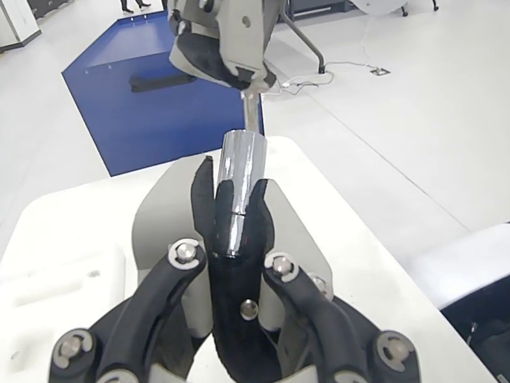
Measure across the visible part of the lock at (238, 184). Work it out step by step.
Actual size: about 4.4 cm
Edge pixels: (229, 241), (247, 129)
Apparent size = sqrt((247 - 229)^2 + (241 - 129)^2) = 113 px
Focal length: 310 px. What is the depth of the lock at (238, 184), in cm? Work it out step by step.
Depth = focal length * actual size / apparent size = 310 * 4.4 / 113 = 12.1 cm
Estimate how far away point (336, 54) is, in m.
2.97
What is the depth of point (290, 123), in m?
2.08
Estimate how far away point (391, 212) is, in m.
1.35
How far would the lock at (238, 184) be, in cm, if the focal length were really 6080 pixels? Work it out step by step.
Depth = focal length * actual size / apparent size = 6080 * 4.4 / 113 = 236.7 cm
